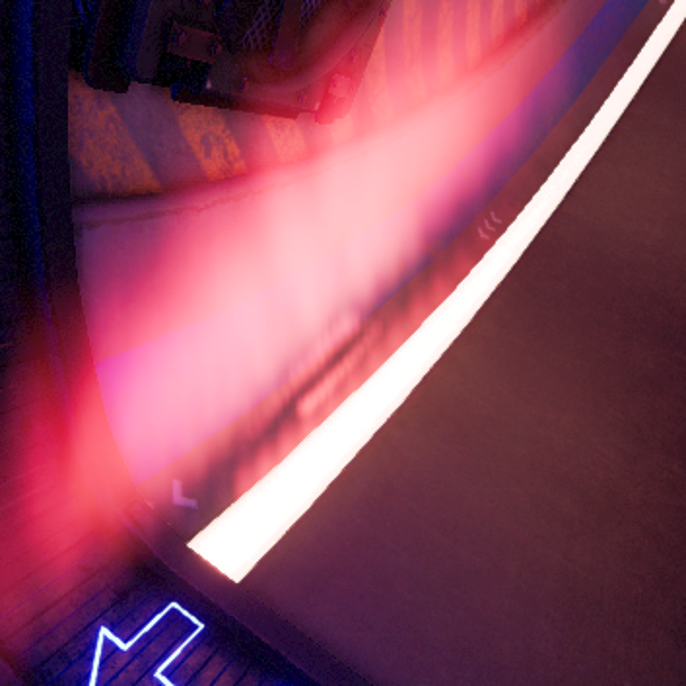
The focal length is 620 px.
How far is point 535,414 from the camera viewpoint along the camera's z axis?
13.0 meters

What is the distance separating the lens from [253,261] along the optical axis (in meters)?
10.0

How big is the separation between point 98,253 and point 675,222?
62.2ft

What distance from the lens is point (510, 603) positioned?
8893 mm

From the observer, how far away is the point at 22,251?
19.9 ft

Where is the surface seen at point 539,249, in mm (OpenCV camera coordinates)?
(5617, -2637, 18184)

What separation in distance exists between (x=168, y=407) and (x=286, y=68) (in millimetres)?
5204

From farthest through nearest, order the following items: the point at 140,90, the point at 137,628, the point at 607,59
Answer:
the point at 607,59, the point at 140,90, the point at 137,628

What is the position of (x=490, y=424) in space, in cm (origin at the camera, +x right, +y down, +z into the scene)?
(292, 165, 1238)

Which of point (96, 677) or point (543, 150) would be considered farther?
point (543, 150)

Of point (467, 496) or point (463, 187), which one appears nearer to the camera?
point (467, 496)

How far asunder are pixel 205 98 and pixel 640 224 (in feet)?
53.9

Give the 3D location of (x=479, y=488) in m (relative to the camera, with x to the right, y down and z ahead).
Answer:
(2.35, 2.54, 10.73)

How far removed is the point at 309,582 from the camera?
25.8 ft

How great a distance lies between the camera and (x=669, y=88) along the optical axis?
24.3 m

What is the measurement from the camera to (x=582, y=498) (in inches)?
451

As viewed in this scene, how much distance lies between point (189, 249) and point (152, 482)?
321cm

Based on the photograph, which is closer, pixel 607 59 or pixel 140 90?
pixel 140 90

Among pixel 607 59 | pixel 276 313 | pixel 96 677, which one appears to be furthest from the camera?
pixel 607 59

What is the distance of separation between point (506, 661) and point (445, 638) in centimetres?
86

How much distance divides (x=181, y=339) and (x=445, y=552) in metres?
5.02

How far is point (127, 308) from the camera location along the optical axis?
25.0 feet

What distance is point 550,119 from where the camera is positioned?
70.6 feet
